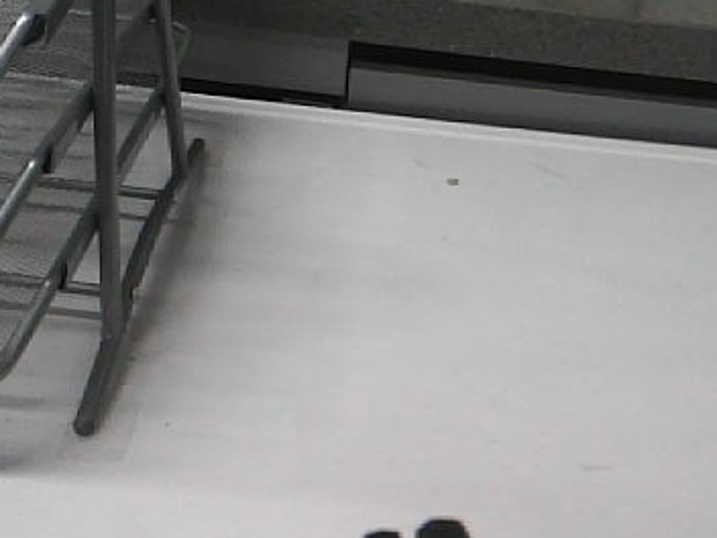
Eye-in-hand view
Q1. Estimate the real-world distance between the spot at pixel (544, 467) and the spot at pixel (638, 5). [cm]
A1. about 39.9cm

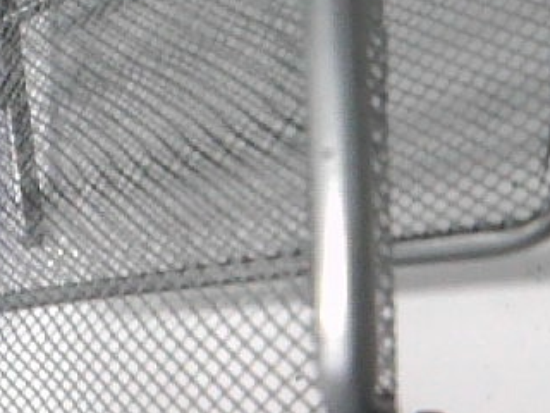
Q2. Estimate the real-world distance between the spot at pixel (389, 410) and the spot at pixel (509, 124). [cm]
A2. about 12.6cm

